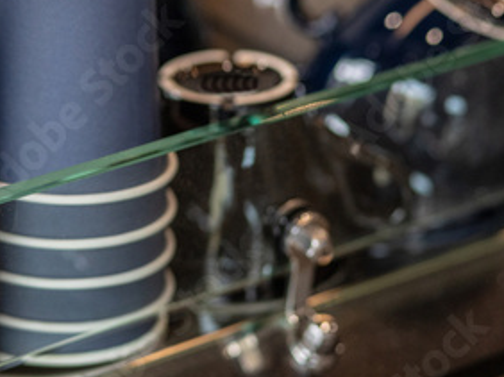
* **the metal clamp seen at (301, 286) longest visible dimension:** 3.0 in
* **3D distance between the metal clamp seen at (301, 286) and the stack of blue paper cups seen at (70, 117):** 5.8 in
